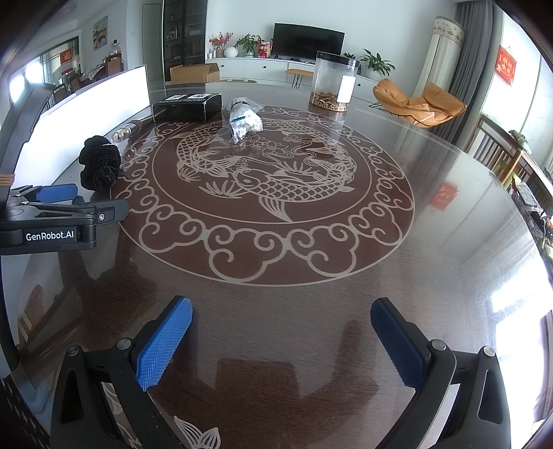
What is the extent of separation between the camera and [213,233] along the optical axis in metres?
0.15

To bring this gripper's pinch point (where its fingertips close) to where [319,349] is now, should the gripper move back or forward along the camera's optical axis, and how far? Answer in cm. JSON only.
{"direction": "back", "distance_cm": 2.4}

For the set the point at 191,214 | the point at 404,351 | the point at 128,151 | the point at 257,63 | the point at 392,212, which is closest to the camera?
the point at 404,351

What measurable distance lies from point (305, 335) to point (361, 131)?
324 mm

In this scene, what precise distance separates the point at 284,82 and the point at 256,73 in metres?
0.40

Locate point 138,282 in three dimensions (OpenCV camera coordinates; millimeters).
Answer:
(-93, 30, 116)

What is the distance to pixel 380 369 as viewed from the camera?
0.10 meters

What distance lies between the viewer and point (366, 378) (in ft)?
0.31

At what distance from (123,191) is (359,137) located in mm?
317

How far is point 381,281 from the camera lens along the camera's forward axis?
0.446 feet

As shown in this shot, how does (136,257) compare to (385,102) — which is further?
(385,102)

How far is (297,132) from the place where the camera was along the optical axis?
26.1 centimetres

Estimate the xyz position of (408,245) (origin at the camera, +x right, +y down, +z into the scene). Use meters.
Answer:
(0.110, 0.007, 0.159)

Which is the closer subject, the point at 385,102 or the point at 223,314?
the point at 223,314

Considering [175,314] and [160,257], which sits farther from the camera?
[160,257]

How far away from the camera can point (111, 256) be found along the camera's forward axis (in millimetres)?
123

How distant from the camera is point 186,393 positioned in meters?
0.08

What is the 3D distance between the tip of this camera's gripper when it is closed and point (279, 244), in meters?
0.04

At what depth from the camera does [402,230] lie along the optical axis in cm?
16.9

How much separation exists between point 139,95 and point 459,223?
570 mm

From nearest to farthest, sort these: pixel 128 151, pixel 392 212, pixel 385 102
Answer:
pixel 392 212
pixel 128 151
pixel 385 102

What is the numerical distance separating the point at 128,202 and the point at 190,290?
4.44 inches

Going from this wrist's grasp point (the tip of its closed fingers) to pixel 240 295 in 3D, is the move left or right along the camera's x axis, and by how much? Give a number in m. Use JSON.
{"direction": "left", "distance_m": 0.025}

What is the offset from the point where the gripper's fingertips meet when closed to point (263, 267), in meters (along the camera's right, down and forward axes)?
(-0.012, -0.017, 0.005)

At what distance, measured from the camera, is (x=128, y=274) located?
118mm

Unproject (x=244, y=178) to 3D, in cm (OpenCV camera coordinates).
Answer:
(-3.2, -5.4, 18.8)

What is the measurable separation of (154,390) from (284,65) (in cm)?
290.9
